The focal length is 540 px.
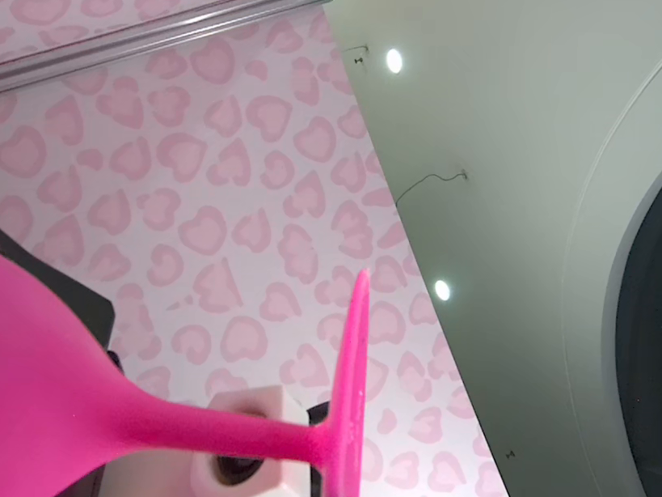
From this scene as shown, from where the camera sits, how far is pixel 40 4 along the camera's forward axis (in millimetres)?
677

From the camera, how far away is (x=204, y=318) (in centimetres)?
83.6

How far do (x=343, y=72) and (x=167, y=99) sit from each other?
29.6 cm

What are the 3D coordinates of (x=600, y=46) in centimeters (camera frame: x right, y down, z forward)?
(88.0, -62.0, 175.6)

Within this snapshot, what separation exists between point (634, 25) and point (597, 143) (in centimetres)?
40.0

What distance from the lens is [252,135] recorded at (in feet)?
2.866

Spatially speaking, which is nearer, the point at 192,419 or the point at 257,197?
the point at 192,419

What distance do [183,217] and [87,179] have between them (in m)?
0.149

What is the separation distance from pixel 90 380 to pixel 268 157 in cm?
77.2

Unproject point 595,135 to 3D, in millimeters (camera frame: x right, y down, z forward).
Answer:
(927, -374, 1900)

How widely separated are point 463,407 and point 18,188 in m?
0.765

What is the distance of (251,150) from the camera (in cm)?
87.2

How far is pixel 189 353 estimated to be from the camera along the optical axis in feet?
2.714

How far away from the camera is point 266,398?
182 millimetres

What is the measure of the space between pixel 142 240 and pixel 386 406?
45.7cm

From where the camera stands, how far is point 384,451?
88.3 cm

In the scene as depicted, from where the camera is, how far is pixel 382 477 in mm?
877

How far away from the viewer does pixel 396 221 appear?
92.6 cm

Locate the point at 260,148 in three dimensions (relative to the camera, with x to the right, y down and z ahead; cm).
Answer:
(-11.5, -15.4, 87.6)
